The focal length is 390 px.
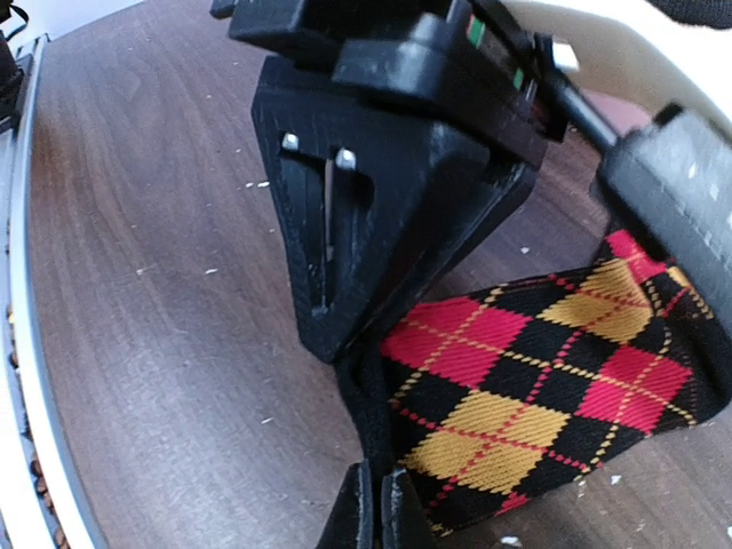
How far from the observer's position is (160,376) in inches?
4.77

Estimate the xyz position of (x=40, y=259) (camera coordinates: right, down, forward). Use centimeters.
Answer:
(-16.6, -0.7, 14.5)

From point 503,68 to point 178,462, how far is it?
14.2cm

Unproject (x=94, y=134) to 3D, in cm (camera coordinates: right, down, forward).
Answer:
(-18.4, -9.2, 20.1)

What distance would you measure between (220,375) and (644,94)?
0.15m

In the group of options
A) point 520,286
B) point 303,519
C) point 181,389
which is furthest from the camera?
point 520,286

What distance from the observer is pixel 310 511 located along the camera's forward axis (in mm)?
101

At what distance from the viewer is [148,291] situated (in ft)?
0.46

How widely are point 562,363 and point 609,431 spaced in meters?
0.03

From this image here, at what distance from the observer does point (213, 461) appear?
107mm

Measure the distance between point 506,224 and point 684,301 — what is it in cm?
9.8

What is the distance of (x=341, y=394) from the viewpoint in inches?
4.84

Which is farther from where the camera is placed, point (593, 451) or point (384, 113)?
point (593, 451)

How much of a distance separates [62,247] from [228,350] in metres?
0.11

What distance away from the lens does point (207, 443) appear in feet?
0.36

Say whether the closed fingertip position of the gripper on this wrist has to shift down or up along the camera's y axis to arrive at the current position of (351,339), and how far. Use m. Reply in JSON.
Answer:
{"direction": "up", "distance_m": 0.036}

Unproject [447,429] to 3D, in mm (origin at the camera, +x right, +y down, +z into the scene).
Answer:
(24, 49, 113)

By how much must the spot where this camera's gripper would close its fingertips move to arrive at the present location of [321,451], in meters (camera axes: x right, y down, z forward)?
(-0.017, 0.002, 0.020)

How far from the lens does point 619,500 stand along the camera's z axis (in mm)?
102

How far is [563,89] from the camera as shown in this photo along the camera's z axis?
0.07 m

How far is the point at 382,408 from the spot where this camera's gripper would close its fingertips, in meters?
0.02

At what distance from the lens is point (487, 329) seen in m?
0.13

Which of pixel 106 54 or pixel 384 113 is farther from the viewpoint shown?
pixel 106 54

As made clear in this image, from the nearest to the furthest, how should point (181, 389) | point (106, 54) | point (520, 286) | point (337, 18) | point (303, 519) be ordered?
point (337, 18), point (303, 519), point (181, 389), point (520, 286), point (106, 54)

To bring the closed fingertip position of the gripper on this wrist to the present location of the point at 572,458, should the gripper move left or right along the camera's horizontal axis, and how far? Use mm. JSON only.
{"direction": "right", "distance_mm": 66}

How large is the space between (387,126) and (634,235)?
0.05 metres

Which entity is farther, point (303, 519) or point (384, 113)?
point (303, 519)
